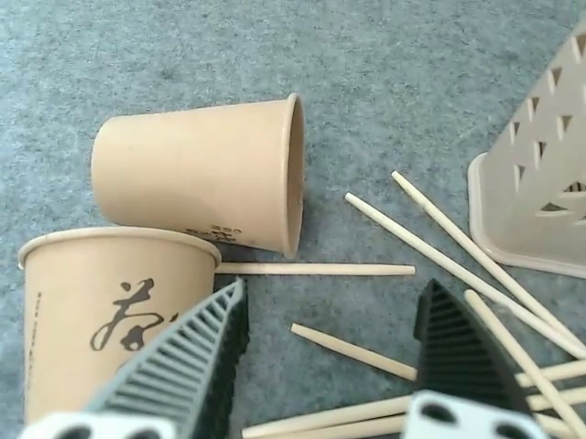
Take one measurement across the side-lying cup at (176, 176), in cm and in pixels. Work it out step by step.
Real span ≈ 9.1 cm
Endpoints: (91, 176), (304, 176)
Span in the image = 304 − 91 = 213 px
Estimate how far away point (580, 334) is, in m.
0.183
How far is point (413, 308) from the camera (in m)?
0.187
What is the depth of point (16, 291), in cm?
19.0
